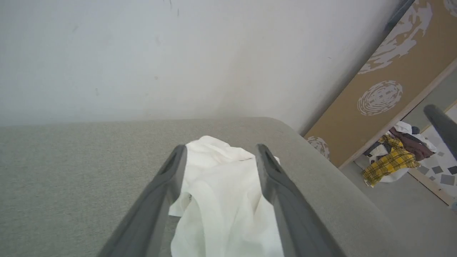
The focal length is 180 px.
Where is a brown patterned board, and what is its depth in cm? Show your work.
Pixel: (385, 92)
Opposite edges: (367, 60), (418, 102)
Span in the image = √((418 − 367)² + (102 − 60)²) = 66 px
Actual span ≈ 26.0 cm
Depth = focal length × actual span / span in the image = 180 × 26.0 / 66 = 70.9 cm
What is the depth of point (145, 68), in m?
0.403
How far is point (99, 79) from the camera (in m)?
0.373
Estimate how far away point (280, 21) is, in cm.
48.3
